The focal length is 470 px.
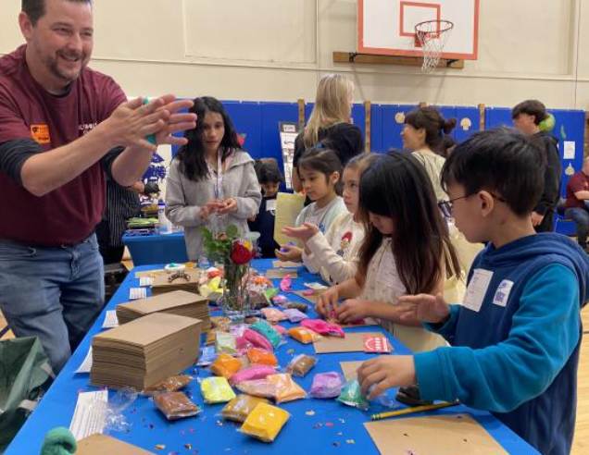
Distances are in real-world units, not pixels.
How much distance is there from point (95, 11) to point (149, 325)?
6410 mm

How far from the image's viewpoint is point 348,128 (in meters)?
3.06

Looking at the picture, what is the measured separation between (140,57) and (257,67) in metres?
1.67

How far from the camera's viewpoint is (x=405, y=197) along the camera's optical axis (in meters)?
1.67

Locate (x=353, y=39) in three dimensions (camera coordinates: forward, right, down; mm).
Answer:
(7348, 919, -2944)

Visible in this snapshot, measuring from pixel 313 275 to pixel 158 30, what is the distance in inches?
222

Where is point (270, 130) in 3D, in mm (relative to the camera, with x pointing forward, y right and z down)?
(6711, -337, -1381)

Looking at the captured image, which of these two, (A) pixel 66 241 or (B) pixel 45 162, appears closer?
(B) pixel 45 162

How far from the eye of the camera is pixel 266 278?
2.16 meters

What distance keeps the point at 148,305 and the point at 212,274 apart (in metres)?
0.69

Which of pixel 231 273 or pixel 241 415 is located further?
pixel 231 273

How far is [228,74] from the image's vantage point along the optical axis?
22.7ft

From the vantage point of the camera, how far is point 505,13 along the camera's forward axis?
7.95 meters

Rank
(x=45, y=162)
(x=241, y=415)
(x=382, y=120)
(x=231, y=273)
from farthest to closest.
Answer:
(x=382, y=120) > (x=231, y=273) > (x=45, y=162) > (x=241, y=415)

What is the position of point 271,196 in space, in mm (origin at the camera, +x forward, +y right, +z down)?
(4465, -215, -295)

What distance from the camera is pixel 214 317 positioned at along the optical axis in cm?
169

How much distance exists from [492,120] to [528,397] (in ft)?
24.2

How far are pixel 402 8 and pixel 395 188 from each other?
640cm

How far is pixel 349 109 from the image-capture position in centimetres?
335

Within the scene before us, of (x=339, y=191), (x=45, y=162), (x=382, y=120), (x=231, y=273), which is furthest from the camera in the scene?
(x=382, y=120)

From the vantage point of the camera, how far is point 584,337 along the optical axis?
3738 mm

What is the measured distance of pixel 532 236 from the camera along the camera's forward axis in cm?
112

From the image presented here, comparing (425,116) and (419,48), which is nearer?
(425,116)
